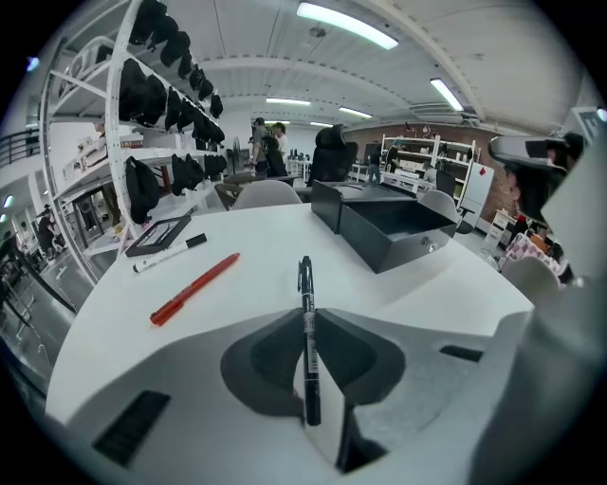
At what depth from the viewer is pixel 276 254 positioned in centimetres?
21.5

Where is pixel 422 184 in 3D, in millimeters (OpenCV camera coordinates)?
(1712, -816, 1678)

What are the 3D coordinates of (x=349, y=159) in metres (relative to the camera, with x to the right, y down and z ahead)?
(0.277, -0.510, 0.819)

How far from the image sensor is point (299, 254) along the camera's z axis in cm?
21.7

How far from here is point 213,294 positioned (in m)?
0.146

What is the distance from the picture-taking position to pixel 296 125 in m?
4.220

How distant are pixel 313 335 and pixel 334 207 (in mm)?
220

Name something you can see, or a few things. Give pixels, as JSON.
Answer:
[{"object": "black pen", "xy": [306, 313]}]

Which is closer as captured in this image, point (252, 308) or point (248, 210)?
point (252, 308)

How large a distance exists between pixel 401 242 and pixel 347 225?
97mm

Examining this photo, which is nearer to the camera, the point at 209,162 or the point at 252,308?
the point at 252,308

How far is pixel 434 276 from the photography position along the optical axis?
0.564 ft

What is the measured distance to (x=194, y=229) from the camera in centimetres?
27.5

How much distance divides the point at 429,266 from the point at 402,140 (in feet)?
16.558

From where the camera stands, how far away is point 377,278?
176 millimetres

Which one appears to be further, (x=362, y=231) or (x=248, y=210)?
(x=248, y=210)

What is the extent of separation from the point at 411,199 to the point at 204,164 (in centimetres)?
160.2

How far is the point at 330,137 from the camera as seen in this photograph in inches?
33.56
